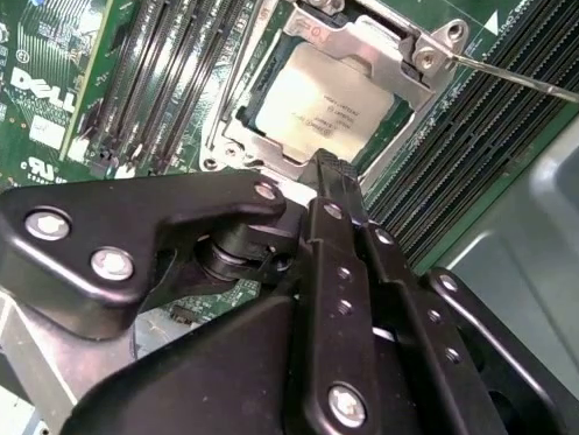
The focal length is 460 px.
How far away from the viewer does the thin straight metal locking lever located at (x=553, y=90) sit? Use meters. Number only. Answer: 0.120
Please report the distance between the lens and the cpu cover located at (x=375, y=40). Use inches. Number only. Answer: 6.3
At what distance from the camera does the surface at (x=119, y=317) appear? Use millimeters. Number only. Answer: 70
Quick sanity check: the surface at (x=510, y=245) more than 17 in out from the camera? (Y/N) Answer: N.
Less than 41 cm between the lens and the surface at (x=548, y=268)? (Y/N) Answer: Y.
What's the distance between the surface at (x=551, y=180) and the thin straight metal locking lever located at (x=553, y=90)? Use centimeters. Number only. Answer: 7.9
